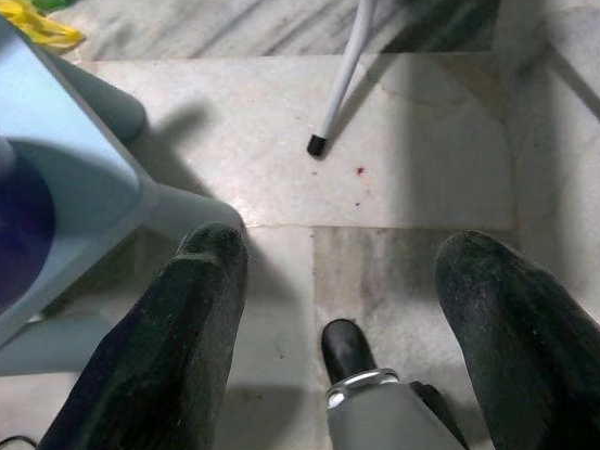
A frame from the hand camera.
* **closer one (the spot at pixel (479, 249), the spot at pixel (538, 133)):** The spot at pixel (479, 249)
* **depth of the spot at pixel (253, 133):** 0.721m
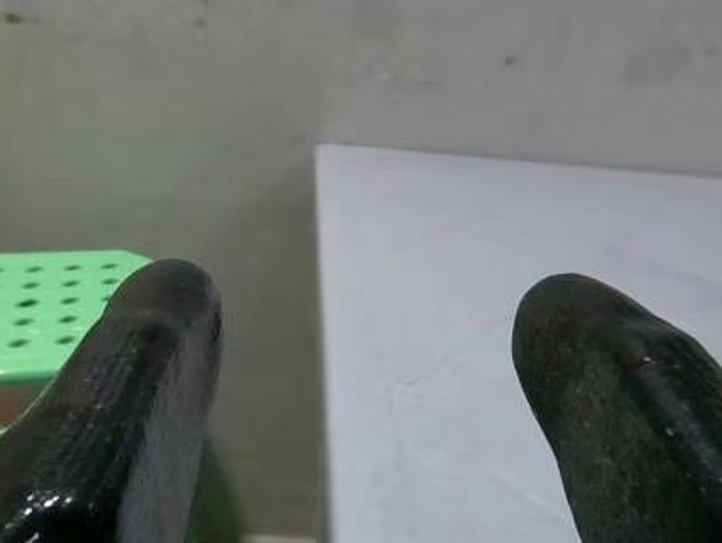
* **closer one (the spot at pixel (447, 361), the spot at pixel (661, 410)):** The spot at pixel (661, 410)
* **depth of the spot at pixel (367, 425):** 0.303m
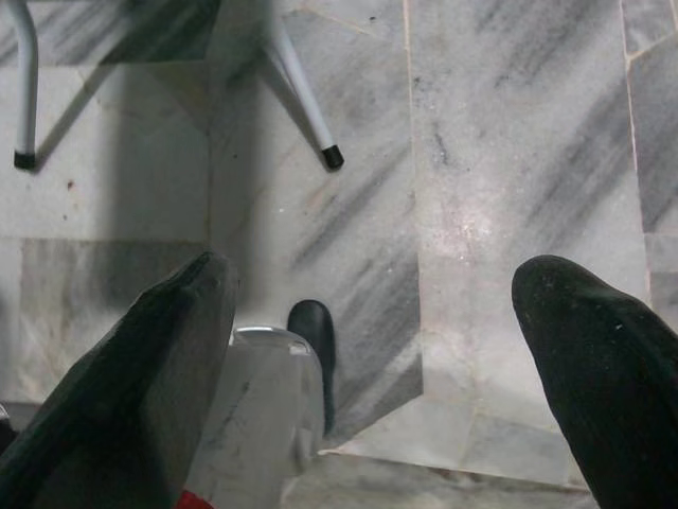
* **depth of the spot at pixel (75, 153):** 0.688m
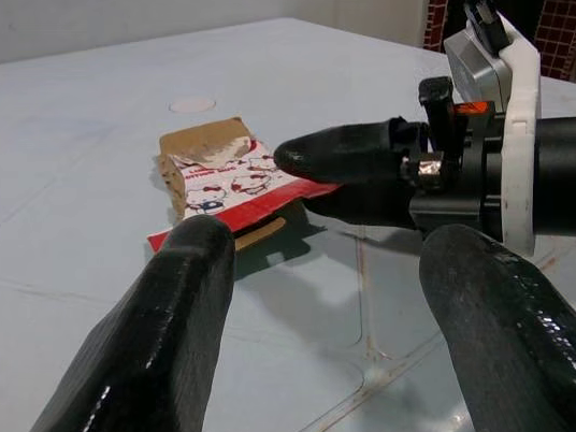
* **depth of the spot at pixel (275, 131):** 0.395m
